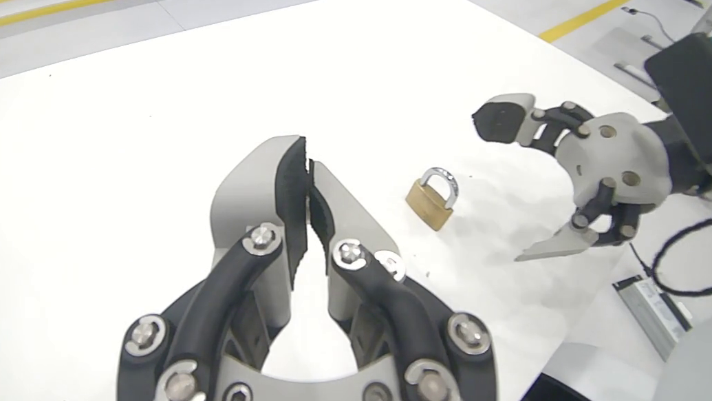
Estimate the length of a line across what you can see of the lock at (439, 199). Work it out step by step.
Physical span: about 4.3 cm
Edges: (417, 180), (452, 211)
Span in pixels = sqrt((452 - 417)^2 + (211 - 180)^2) = 47 px
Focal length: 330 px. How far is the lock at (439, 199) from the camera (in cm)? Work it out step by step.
Distance = focal length * physical span / span in pixels = 330 * 4.3 / 47 = 30.2 cm
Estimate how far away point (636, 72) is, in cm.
195.2
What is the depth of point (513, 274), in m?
0.298
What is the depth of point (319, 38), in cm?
53.1
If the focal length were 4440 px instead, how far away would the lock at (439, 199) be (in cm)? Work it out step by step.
Distance = focal length * physical span / span in pixels = 4440 * 4.3 / 47 = 406.2 cm
